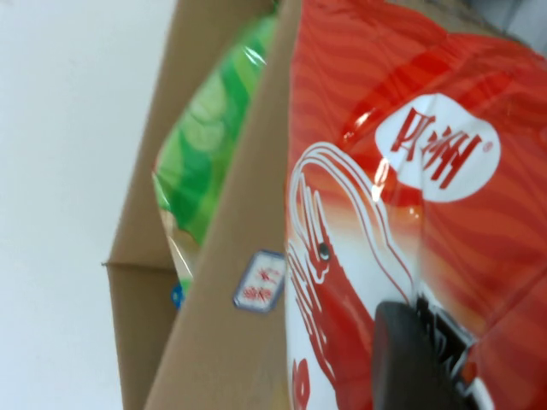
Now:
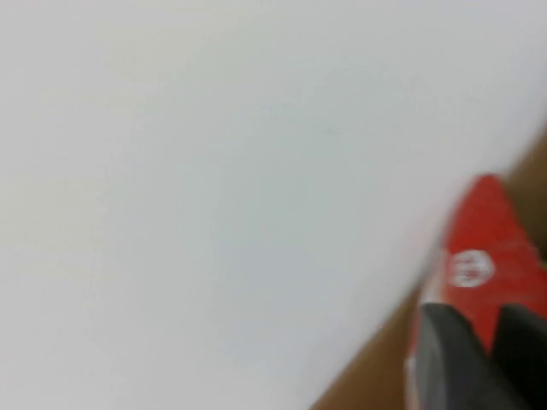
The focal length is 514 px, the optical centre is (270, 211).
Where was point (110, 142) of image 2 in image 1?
out of view
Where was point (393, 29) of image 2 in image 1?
out of view
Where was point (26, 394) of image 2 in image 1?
out of view
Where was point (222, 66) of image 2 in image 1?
out of view
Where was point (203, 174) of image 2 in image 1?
out of view
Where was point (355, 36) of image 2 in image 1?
out of view
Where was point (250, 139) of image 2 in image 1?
out of view
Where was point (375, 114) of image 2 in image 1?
out of view
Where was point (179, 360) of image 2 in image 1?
out of view
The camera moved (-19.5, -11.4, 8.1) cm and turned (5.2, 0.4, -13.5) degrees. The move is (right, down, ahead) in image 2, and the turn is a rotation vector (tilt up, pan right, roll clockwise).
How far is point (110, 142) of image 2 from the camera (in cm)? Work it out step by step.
In image 1: out of view, so can't triangulate
Estimated depth ≈ 30.4 cm
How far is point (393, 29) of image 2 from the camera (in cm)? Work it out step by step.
In image 1: out of view, so can't triangulate
Estimated depth ≈ 29.5 cm
